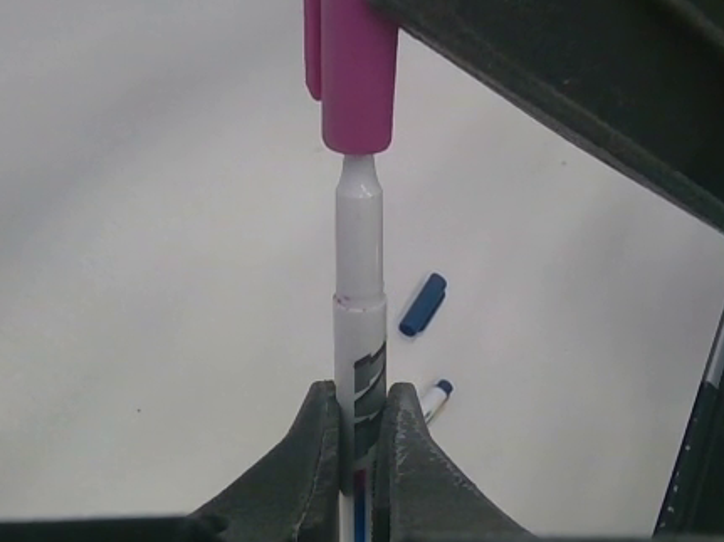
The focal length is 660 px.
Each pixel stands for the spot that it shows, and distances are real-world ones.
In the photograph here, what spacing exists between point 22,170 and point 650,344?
0.394 m

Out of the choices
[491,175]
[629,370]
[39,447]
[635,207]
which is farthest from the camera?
[635,207]

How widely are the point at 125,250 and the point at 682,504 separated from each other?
35.2 centimetres

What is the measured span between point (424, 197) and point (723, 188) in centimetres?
30.8

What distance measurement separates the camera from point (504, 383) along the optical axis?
1.231 feet

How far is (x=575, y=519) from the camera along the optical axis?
13.86 inches

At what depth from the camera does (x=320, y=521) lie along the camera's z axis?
0.254 feet

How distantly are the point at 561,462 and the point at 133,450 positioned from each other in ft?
0.758

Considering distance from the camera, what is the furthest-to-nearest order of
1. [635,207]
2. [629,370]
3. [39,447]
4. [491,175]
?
[635,207], [491,175], [629,370], [39,447]

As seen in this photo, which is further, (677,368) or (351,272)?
(677,368)

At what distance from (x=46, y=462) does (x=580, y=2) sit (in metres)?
0.260

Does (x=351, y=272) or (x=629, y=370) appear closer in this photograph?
(x=351, y=272)

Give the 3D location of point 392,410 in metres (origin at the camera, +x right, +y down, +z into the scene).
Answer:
(0.006, 0.027, 0.127)

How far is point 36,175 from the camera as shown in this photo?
12.59 inches

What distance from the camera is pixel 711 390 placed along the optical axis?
0.441m

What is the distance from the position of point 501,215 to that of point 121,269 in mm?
243

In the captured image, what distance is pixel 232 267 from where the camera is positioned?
13.34 inches

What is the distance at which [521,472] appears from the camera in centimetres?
35.3

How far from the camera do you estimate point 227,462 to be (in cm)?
29.3

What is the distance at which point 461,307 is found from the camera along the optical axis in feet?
1.271

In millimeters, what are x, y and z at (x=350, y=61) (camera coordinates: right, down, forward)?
(-2, -30, 95)

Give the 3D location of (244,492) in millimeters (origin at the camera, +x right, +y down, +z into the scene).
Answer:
(-16, 30, 87)
